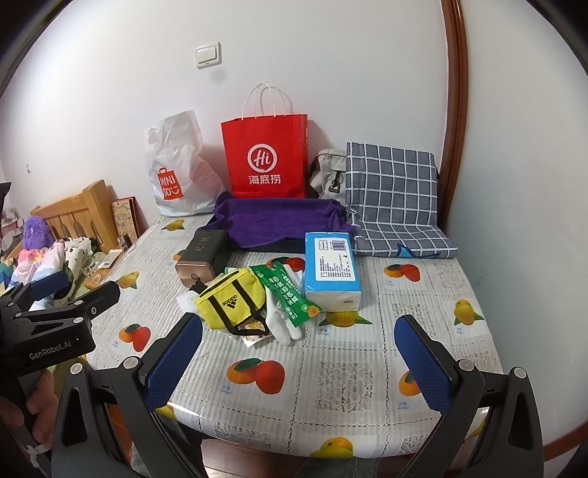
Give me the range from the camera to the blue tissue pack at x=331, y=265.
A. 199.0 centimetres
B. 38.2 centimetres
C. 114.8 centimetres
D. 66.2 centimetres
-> B
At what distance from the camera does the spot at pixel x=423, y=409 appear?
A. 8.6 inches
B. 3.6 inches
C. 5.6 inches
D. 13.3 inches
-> A
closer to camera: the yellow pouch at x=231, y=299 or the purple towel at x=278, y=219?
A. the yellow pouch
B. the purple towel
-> A
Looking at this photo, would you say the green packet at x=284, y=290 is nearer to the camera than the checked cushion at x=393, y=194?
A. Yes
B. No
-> A
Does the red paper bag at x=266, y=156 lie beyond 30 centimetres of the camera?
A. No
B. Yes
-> B
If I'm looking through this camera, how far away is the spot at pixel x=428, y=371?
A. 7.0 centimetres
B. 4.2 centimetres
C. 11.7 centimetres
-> A
